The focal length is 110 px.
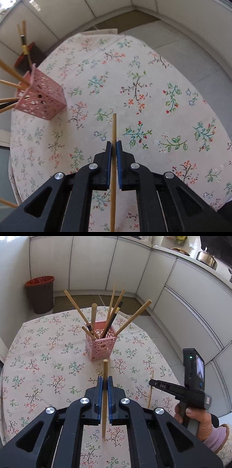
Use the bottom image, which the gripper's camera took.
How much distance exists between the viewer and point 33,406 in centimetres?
20.6

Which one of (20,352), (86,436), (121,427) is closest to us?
(86,436)

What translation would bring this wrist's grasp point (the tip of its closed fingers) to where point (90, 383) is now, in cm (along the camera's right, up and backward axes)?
(-5.8, -5.3, -16.8)

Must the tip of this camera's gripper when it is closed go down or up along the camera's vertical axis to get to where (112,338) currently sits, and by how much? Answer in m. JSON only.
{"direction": "up", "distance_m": 0.071}

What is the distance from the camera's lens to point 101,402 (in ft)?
0.261

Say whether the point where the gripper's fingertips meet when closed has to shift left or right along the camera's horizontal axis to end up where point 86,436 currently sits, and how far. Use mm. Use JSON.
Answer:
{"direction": "left", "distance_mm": 56}

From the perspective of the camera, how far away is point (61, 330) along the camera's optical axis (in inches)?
14.78

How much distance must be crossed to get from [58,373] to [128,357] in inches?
9.28

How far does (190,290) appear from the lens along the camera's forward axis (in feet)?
1.920

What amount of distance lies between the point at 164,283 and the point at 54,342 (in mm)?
1006

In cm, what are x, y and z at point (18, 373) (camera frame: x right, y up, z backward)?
(-30.0, -6.8, -23.9)

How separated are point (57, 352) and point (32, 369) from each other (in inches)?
3.98

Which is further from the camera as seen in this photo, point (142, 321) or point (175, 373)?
point (142, 321)

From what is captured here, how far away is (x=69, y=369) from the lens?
303 mm

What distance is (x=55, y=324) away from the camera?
383mm

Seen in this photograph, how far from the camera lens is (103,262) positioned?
2.593 ft

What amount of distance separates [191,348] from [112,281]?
1.141 metres

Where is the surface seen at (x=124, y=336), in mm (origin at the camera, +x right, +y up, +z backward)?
(34, 63, -445)

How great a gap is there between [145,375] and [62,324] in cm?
36.5

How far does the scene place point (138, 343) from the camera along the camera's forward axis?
0.441 m

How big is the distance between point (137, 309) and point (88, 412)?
123.0cm

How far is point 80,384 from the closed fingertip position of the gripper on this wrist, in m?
0.187

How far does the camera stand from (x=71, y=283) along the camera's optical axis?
88.6 centimetres

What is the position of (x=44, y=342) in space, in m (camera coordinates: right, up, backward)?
(-0.253, 0.035, -0.331)

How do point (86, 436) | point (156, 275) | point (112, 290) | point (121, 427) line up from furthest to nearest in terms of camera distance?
point (112, 290)
point (156, 275)
point (121, 427)
point (86, 436)

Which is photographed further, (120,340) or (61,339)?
(120,340)

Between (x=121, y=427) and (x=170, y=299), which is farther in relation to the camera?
(x=170, y=299)
